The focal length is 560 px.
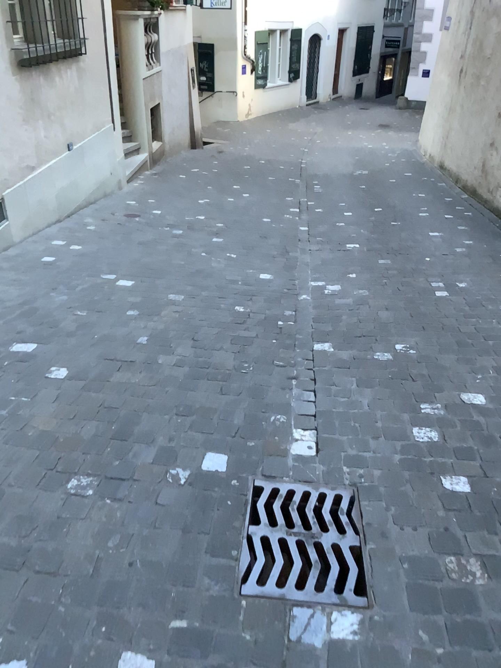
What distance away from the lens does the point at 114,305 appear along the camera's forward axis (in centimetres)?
350

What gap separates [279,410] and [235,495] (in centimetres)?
60

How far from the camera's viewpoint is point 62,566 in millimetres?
1604

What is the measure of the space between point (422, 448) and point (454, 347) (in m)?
1.07

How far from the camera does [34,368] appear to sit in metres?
2.68

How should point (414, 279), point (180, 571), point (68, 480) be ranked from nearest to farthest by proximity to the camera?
point (180, 571)
point (68, 480)
point (414, 279)

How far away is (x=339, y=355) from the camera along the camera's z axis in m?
3.02

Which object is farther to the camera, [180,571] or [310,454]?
[310,454]

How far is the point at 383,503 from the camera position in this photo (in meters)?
1.92

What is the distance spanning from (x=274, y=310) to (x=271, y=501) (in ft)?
5.81

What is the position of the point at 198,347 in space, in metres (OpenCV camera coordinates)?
(-0.28, 0.11, 3.02)

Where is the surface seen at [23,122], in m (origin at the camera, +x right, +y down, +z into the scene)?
(-1.87, -1.69, 4.62)

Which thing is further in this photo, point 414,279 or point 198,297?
point 414,279

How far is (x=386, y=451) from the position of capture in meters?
2.19

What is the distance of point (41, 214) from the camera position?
16.3 feet

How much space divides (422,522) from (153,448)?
100cm

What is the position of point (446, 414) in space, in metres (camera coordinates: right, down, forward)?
(0.86, 0.38, 2.43)

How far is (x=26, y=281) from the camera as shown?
3.83 meters

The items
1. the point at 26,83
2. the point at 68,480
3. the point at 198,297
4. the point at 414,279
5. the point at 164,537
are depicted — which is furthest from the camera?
the point at 26,83

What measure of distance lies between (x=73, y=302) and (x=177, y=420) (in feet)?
4.96

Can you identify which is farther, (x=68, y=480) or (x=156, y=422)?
(x=156, y=422)

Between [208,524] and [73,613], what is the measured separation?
49 centimetres

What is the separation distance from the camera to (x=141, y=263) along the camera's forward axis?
14.2 ft
